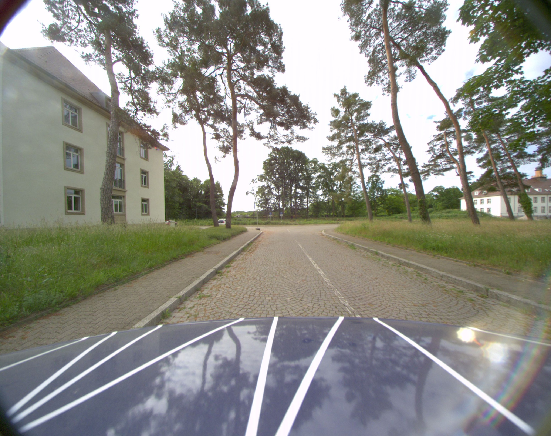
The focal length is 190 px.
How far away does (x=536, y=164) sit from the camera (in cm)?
3206

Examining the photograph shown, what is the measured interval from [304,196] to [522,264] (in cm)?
6545

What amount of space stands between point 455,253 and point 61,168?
2480cm

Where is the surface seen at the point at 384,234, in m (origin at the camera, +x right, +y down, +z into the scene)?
(6.14, 0.82, 11.06)

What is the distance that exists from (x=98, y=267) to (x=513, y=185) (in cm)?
5880

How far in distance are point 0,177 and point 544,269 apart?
80.5 feet

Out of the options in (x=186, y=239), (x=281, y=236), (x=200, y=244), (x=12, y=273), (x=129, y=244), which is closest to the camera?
(x=12, y=273)

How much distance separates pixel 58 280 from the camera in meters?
3.70

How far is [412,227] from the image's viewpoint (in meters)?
10.9

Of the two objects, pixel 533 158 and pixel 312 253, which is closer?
pixel 312 253

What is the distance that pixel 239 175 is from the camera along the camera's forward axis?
59.8 feet

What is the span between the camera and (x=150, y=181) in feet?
83.1

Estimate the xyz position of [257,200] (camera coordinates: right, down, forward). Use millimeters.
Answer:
(-7279, -7302, 73490)

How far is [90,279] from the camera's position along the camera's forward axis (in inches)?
163

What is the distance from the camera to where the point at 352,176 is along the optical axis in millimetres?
30843

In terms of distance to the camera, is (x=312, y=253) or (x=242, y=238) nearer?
(x=312, y=253)

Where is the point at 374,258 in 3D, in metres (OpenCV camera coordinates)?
(4.17, 1.65, 8.23)

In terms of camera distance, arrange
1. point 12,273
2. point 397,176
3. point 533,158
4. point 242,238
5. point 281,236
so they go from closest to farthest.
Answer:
point 12,273, point 242,238, point 281,236, point 397,176, point 533,158

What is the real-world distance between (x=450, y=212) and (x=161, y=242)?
77.8 m

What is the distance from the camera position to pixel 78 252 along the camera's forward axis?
5066 mm

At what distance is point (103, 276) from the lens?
439 centimetres

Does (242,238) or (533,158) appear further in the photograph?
(533,158)

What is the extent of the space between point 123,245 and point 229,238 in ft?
24.6
